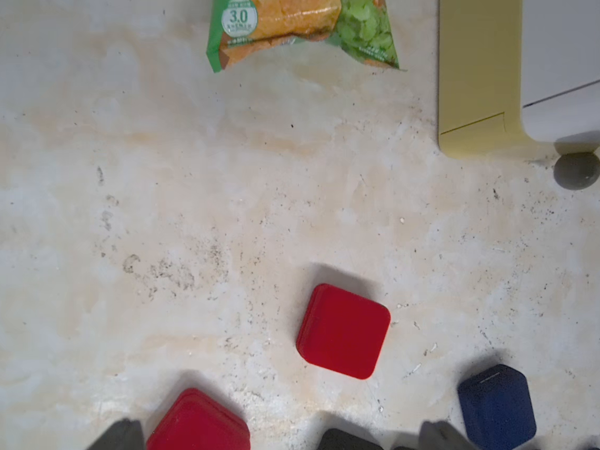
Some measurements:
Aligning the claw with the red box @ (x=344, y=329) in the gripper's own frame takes 0.052 m right and 0.082 m down.
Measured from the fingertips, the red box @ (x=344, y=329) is 0.163 m away.
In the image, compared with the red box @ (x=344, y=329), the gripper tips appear lower.
